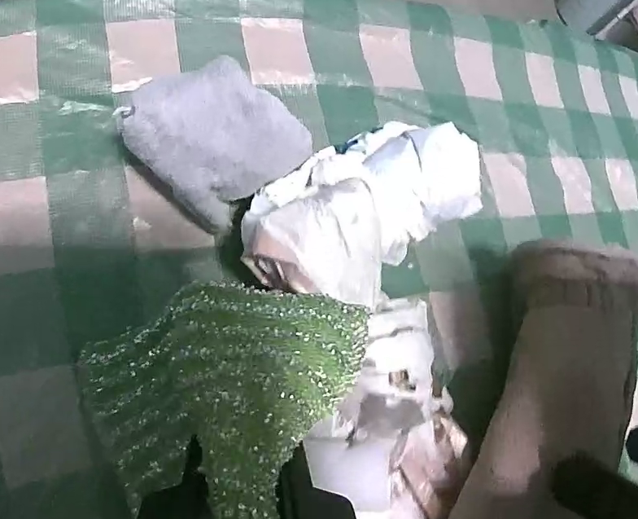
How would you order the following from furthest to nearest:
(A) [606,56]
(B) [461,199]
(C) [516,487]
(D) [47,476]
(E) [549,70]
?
(A) [606,56], (E) [549,70], (B) [461,199], (C) [516,487], (D) [47,476]

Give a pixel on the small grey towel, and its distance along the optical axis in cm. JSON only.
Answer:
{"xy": [216, 143], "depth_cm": 14.5}

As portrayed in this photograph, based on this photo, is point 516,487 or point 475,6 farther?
point 475,6

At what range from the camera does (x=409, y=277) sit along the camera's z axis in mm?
214

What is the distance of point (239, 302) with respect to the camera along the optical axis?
0.103 metres

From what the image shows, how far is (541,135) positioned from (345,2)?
0.138 metres

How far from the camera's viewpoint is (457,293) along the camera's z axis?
0.733 ft

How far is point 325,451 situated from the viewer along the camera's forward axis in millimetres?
143

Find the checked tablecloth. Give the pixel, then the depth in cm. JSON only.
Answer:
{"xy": [17, 229], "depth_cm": 14.9}

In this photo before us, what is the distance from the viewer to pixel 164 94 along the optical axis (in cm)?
14.3

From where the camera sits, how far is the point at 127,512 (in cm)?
13.7

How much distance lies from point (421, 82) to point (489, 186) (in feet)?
0.207

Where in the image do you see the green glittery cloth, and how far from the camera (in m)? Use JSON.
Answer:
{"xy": [237, 376], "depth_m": 0.099}

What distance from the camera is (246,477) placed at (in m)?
0.089

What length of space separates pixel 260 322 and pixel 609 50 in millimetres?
381

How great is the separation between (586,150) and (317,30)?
0.630ft

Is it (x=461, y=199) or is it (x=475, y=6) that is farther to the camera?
(x=475, y=6)

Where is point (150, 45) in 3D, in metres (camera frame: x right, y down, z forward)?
(-0.067, -0.093, 0.189)

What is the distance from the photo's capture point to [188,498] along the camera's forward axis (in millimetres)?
83

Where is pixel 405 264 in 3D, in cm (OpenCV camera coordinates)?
(3.8, 0.2, 21.5)
